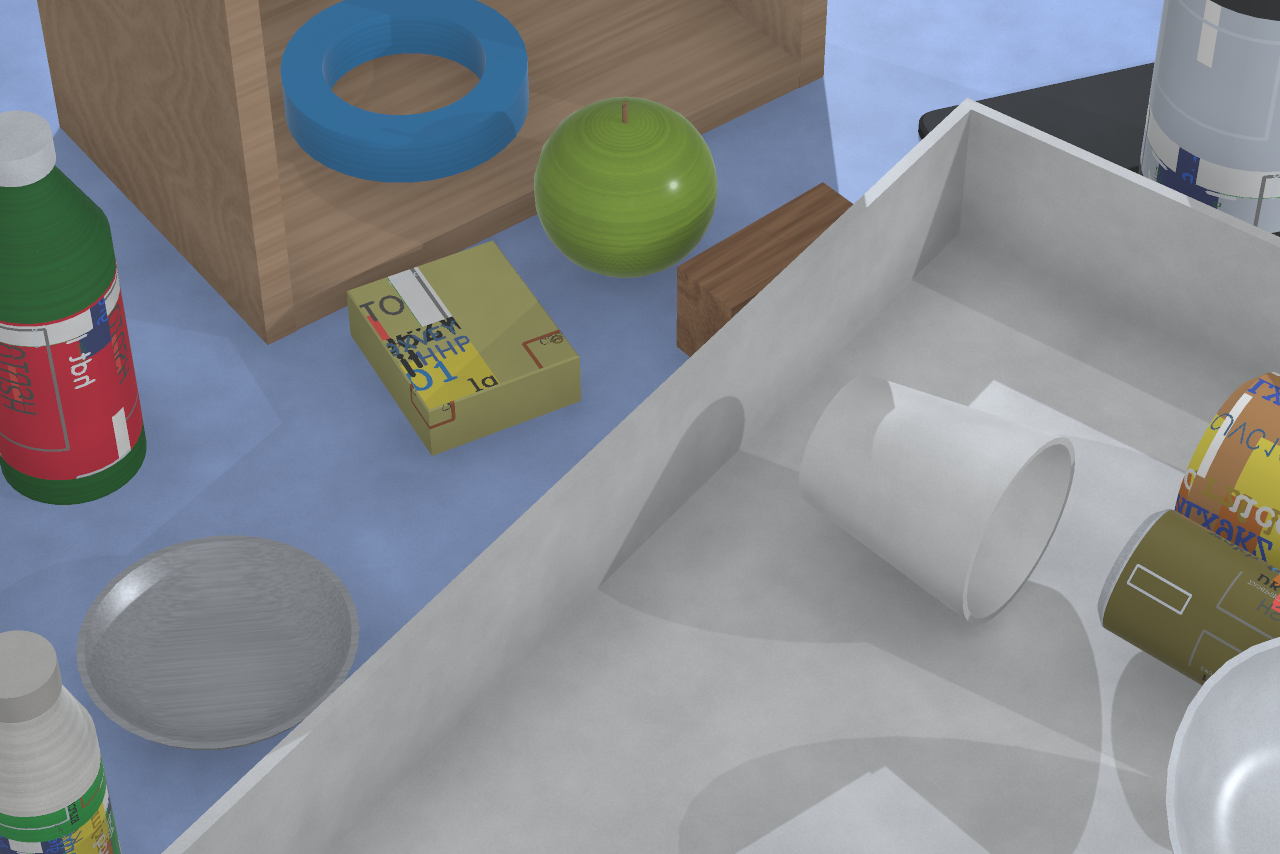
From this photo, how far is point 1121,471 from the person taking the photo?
1257 mm

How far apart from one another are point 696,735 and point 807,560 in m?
0.102

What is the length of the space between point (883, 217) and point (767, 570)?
0.558 ft

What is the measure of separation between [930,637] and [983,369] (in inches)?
6.15

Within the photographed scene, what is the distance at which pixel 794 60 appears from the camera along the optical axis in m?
1.433

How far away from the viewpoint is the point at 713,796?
113.8 cm

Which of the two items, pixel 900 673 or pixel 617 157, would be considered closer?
pixel 900 673

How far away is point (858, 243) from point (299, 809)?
35.9 centimetres

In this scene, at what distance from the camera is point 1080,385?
4.245ft

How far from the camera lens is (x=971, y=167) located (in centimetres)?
133.4

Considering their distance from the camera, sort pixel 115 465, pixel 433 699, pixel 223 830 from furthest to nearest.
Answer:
pixel 115 465 → pixel 433 699 → pixel 223 830

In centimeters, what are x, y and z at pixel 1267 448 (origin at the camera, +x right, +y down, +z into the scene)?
(24.2, 0.8, 115.9)

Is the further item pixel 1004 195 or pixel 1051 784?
pixel 1004 195

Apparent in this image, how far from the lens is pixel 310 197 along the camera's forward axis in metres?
1.364

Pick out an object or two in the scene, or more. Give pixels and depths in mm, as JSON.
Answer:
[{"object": "cup", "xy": [939, 490], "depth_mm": 1154}]

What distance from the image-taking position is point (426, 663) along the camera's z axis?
1.118 m

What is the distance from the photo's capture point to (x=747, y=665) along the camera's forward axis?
1.183m

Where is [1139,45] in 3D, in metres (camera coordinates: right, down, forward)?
(0.243, -0.186, 1.465)
